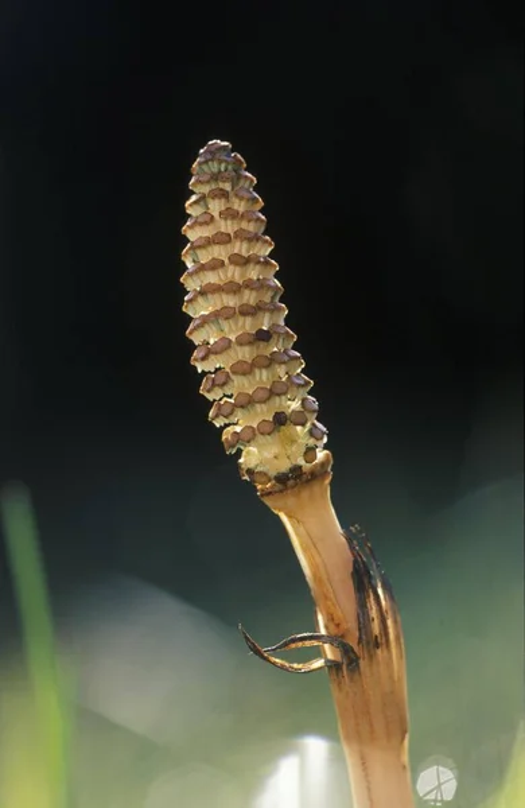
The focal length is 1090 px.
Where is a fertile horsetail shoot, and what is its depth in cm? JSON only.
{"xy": [295, 469], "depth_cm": 9.4}
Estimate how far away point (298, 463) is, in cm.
9.4
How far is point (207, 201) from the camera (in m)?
0.10
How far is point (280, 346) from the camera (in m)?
0.09
